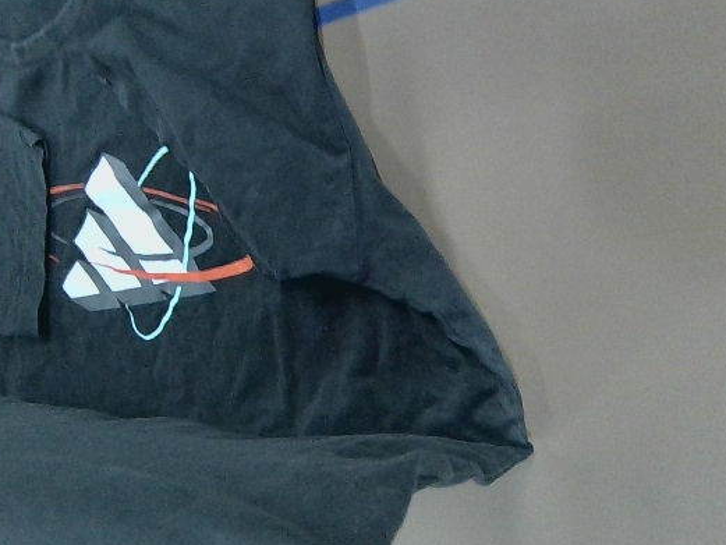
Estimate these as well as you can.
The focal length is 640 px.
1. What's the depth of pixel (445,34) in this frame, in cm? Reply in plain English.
The estimated depth of pixel (445,34) from the camera is 33 cm.
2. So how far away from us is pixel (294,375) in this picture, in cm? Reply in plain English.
Along the camera's viewing axis, pixel (294,375) is 44 cm out.
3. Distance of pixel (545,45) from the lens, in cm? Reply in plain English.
Pixel (545,45) appears at a camera distance of 31 cm.
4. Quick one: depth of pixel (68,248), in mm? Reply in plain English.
In camera coordinates, pixel (68,248) has a depth of 508 mm.
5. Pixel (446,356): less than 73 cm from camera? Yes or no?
yes
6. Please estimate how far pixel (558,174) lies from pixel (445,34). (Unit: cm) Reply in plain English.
The distance of pixel (558,174) from pixel (445,34) is about 9 cm.
